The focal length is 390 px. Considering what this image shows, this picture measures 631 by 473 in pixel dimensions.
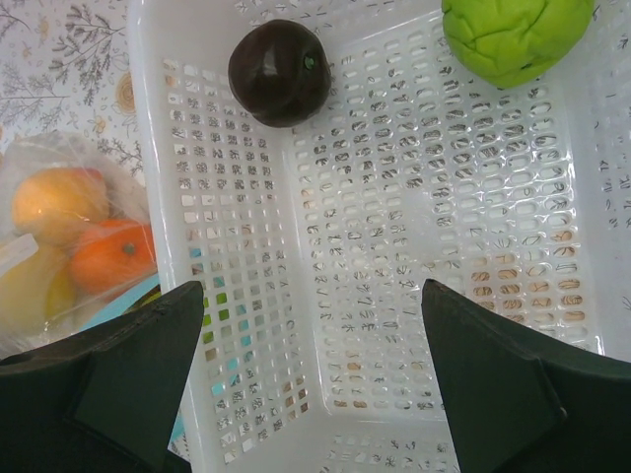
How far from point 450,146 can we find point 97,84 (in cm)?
35.2

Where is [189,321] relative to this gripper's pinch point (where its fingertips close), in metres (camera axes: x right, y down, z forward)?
(-0.042, 0.009, -0.016)

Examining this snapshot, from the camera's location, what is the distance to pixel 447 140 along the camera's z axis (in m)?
0.248

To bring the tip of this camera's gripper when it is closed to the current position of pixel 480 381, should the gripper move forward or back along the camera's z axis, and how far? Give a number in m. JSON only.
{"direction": "back", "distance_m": 0.053}

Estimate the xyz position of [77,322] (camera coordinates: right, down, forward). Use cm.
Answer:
(-19.4, 6.7, 31.3)

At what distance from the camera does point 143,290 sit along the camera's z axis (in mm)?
223

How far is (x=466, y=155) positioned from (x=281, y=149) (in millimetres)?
133

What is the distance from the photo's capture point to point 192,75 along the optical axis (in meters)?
0.244

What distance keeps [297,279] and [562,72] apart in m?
0.213

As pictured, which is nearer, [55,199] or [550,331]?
[550,331]

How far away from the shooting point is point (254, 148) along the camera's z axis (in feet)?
0.917

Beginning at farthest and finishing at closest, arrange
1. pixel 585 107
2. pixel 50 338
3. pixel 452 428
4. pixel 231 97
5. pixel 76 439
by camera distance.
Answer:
pixel 50 338 > pixel 231 97 > pixel 585 107 > pixel 452 428 > pixel 76 439

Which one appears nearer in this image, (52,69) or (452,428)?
(452,428)

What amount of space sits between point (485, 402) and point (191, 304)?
9.5 centimetres

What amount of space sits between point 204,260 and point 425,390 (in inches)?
6.78

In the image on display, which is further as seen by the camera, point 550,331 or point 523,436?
point 550,331

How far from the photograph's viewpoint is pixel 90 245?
0.312m

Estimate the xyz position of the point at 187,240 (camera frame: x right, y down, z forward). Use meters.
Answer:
(-0.076, 0.000, 0.229)

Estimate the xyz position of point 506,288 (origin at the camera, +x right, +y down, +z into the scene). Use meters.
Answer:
(0.119, 0.030, 0.240)

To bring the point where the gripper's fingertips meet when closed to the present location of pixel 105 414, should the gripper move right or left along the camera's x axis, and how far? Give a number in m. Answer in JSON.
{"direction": "left", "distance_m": 0.043}

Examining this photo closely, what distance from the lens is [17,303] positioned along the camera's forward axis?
28.8 cm

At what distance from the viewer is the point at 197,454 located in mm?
219

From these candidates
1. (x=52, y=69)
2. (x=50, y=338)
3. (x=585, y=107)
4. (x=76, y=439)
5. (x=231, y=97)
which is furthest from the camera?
(x=52, y=69)

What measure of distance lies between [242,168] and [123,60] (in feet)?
0.688

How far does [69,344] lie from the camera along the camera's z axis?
86 mm

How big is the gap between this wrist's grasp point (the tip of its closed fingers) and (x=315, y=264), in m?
0.144

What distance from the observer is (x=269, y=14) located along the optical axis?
0.817 ft
